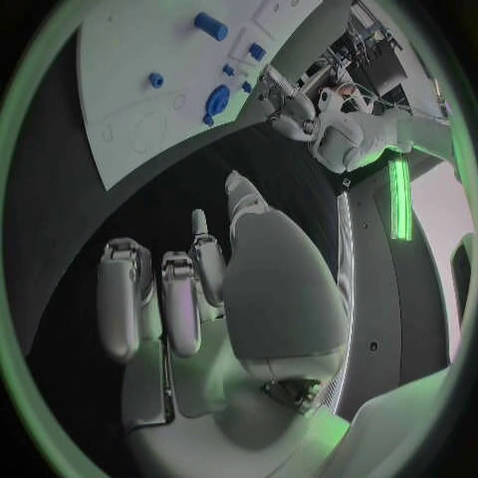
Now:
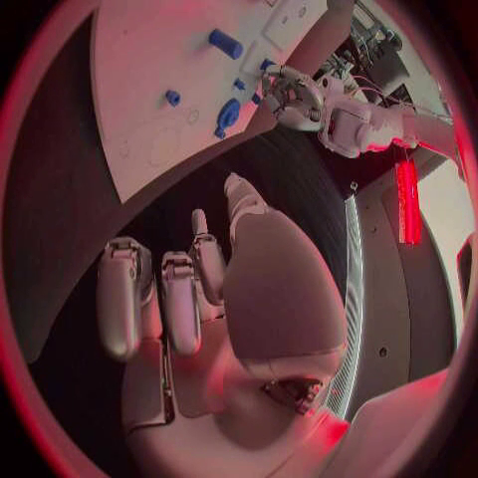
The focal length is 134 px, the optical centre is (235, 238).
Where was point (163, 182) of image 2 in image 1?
[150, 170]
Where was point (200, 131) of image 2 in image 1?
[187, 118]
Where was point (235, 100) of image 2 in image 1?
[224, 86]
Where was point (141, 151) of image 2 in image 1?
[125, 136]
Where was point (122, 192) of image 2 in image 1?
[107, 179]
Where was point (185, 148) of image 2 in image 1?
[172, 135]
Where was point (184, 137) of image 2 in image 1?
[170, 123]
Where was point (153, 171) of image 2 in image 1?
[138, 158]
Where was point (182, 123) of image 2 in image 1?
[168, 108]
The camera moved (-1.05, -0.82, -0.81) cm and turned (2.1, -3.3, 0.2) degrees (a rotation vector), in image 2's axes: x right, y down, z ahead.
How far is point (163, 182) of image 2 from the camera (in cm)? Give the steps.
Match in image 1: (150, 170)
Lens distortion: too large to triangulate
Estimated depth: about 26.1 cm
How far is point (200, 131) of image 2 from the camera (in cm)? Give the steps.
Match in image 1: (187, 118)
Lens distortion: too large to triangulate
Estimated depth: about 22.5 cm
